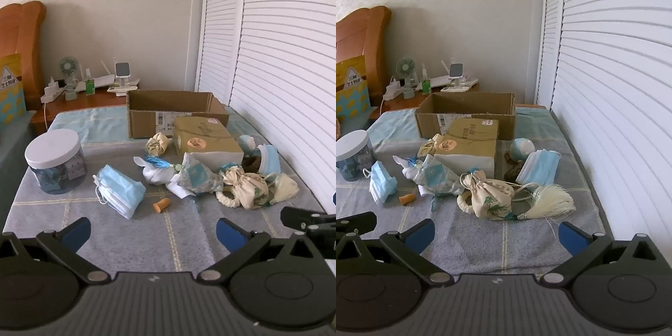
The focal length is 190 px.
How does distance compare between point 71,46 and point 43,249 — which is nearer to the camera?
point 43,249

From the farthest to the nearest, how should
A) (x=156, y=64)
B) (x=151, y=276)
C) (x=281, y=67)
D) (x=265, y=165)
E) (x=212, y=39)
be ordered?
(x=156, y=64)
(x=212, y=39)
(x=281, y=67)
(x=265, y=165)
(x=151, y=276)

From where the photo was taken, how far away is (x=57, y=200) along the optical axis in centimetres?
27.1

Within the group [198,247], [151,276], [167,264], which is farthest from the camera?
[198,247]

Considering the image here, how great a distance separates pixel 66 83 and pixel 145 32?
0.500 meters

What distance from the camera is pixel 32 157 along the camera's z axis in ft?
0.807

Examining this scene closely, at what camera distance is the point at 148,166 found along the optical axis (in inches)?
11.36

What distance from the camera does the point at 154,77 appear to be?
3.391 ft

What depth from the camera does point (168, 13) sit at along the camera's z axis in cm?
80.4

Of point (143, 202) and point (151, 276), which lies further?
point (143, 202)

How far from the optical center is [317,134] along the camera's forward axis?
31.2 cm

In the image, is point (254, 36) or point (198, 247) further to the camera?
point (254, 36)

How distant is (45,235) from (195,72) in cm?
114.6

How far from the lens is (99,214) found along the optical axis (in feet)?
0.857

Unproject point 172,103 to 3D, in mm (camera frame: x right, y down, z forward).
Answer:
(14, -174, 506)

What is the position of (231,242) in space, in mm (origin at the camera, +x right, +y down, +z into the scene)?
(41, 47, 112)

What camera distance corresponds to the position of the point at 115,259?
21.1cm

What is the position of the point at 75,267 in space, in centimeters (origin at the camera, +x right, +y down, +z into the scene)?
(-3.4, 3.7, 5.9)

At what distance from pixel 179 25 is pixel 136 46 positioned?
27.5 cm

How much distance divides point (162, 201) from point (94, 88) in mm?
757

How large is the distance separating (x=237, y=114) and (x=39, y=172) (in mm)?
553

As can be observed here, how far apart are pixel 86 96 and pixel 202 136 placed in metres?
0.711

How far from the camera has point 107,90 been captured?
873mm
